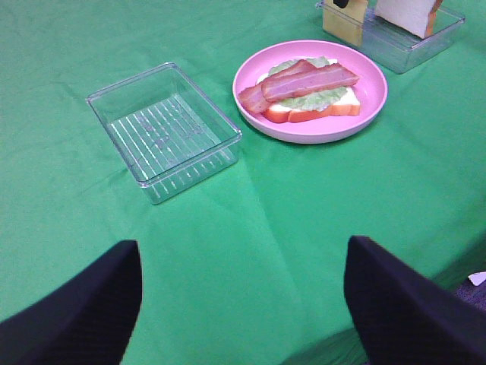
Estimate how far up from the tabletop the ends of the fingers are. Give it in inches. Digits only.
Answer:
9.8
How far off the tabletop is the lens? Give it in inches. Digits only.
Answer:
14.2
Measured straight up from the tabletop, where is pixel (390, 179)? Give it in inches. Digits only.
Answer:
0.0
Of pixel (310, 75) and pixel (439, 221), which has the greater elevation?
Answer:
pixel (310, 75)
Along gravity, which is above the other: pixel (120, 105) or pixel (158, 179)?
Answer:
pixel (158, 179)
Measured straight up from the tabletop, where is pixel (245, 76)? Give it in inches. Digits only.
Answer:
0.9
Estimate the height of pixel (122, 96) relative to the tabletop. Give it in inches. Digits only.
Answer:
1.2
